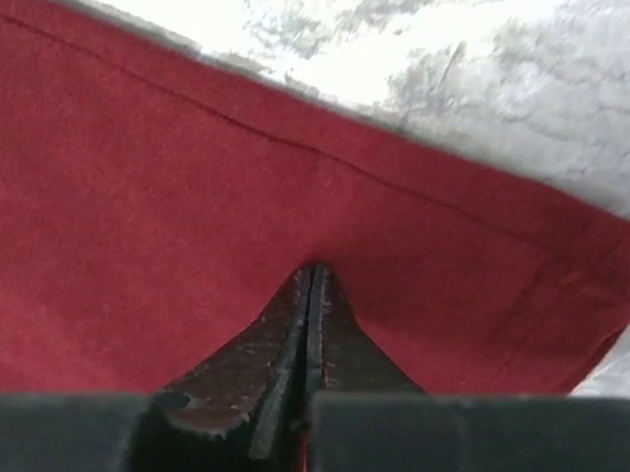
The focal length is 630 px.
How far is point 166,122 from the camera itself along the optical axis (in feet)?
0.44

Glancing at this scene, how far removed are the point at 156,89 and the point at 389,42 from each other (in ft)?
0.16

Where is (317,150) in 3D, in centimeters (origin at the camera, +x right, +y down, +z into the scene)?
(0.1, -1.8, 13.1)

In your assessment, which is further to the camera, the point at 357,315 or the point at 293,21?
the point at 357,315

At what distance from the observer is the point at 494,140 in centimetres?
12.6

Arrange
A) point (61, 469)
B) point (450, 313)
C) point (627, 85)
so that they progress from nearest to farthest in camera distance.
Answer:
point (61, 469), point (627, 85), point (450, 313)

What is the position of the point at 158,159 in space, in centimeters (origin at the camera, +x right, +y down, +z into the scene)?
(-3.4, -1.7, 13.8)

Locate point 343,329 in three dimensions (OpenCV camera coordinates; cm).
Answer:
(0.5, 1.5, 10.5)

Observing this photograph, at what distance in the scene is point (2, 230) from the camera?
0.514 feet

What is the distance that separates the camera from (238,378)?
0.09 metres

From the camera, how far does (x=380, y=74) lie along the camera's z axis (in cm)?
12.2

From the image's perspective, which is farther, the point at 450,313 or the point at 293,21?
the point at 450,313

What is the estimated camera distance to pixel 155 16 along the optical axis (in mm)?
124

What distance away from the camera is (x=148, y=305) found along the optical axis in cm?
16.4

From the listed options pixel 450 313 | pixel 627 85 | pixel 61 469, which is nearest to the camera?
pixel 61 469

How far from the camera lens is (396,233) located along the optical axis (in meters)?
0.14

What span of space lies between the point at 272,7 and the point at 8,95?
0.06m

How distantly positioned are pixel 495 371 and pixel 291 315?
2.66 inches

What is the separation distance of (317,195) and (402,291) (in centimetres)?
3.1

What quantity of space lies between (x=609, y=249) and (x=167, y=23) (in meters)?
0.10

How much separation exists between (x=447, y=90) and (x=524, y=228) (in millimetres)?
34

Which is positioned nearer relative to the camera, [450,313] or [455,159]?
[455,159]

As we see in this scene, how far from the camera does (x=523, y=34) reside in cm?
11.3
